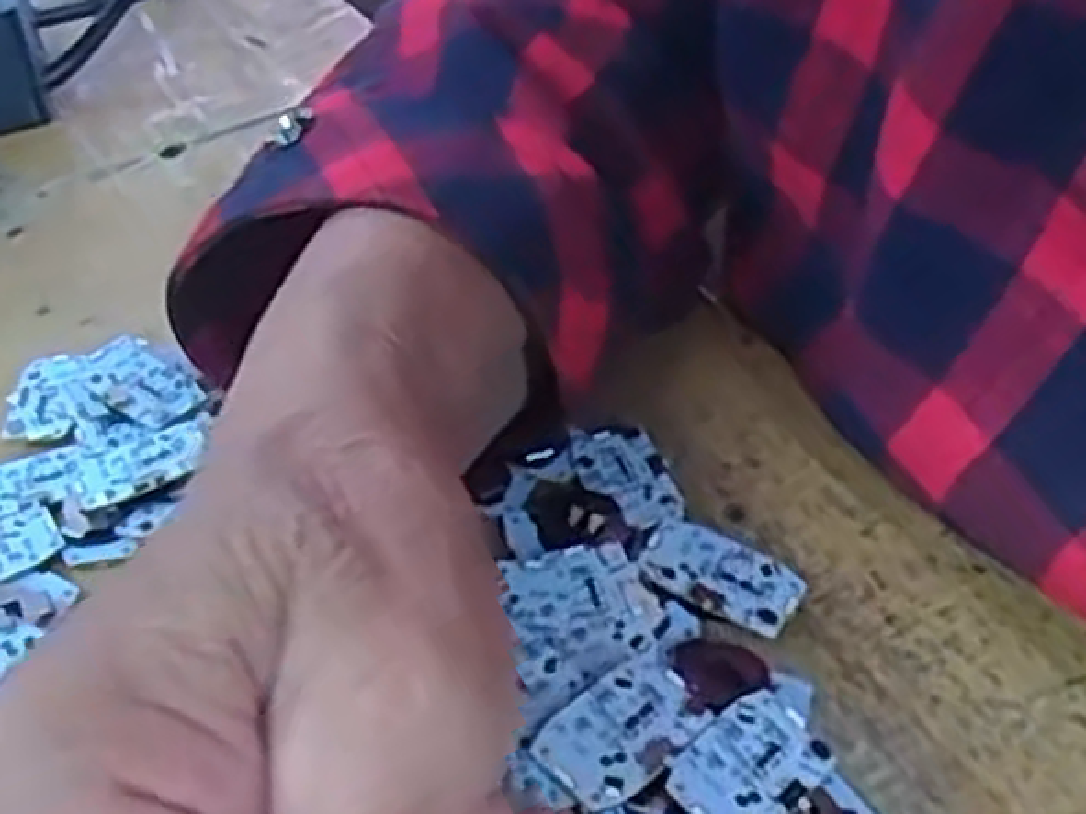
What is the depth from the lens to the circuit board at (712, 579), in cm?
25.2
